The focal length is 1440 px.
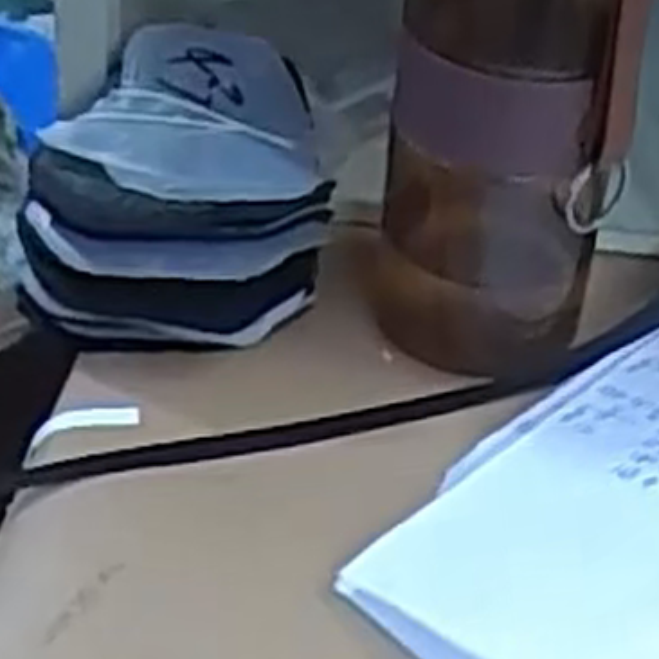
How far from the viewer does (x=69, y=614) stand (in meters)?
0.417

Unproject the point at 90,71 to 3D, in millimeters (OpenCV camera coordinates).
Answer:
(-84, -92, 521)

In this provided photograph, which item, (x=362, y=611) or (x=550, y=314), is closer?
(x=362, y=611)

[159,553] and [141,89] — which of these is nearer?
[159,553]

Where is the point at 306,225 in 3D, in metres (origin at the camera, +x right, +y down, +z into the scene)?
(-0.007, -0.035, 0.485)

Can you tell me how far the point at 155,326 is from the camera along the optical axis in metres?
0.482

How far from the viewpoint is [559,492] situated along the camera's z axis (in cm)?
44.7

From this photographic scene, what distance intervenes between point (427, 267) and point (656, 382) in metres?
0.092

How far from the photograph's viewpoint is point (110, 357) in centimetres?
50.4

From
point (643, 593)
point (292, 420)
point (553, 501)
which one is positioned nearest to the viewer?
point (643, 593)

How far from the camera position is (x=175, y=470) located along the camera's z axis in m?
0.463

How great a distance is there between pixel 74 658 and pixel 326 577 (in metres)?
0.073

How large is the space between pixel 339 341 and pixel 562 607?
0.503ft

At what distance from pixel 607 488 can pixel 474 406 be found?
64 millimetres

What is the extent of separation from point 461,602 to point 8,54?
4.314ft

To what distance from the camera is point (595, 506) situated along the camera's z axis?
1.446ft

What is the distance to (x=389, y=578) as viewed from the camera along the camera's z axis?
417 mm

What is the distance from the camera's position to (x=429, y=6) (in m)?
0.488

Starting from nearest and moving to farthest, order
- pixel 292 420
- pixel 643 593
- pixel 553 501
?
pixel 643 593 < pixel 553 501 < pixel 292 420

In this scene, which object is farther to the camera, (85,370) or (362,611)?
(85,370)

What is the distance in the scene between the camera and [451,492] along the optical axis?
45.1 centimetres

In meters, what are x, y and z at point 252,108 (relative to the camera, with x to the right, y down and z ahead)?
(-0.027, -0.078, 0.509)

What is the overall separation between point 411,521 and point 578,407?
8.0 cm
